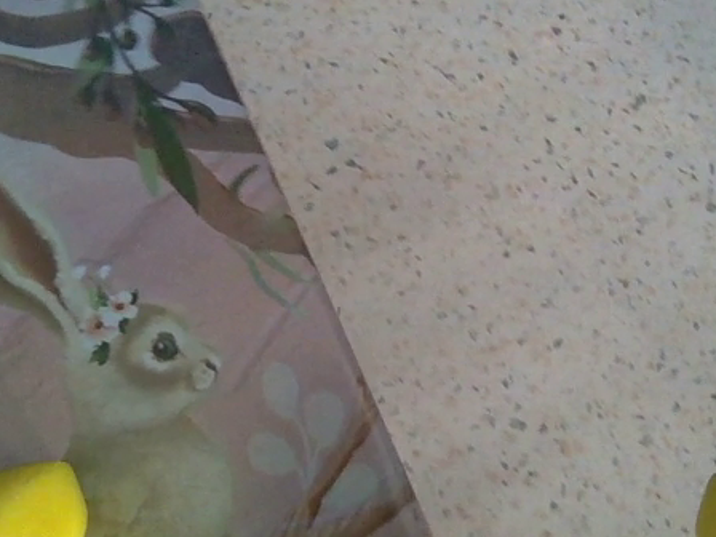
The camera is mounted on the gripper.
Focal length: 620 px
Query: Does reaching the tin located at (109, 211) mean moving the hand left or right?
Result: Pretty sure it's left.
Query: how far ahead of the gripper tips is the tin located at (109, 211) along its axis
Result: Roughly 1.2 in.
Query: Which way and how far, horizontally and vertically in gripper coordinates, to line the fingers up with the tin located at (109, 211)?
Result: It's 1.9 in to the left and 1.4 in up in the gripper's frame.
